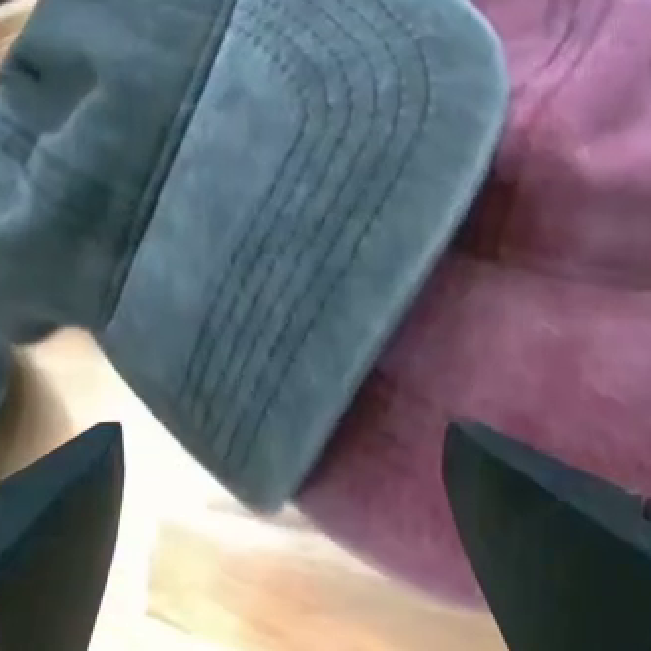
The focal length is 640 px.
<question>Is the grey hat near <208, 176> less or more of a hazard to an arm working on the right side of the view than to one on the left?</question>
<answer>less</answer>
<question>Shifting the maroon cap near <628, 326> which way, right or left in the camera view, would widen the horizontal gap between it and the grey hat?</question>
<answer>right</answer>
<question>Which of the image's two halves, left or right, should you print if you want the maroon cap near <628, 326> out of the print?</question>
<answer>left</answer>
